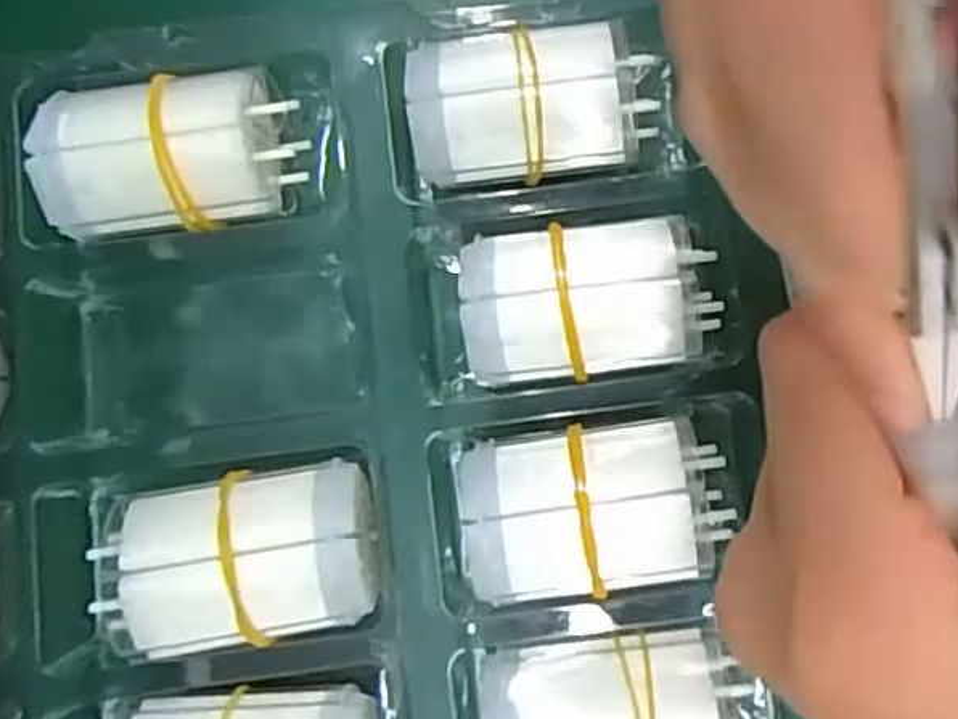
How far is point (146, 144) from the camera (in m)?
0.233
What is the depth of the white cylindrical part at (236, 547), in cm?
23.5
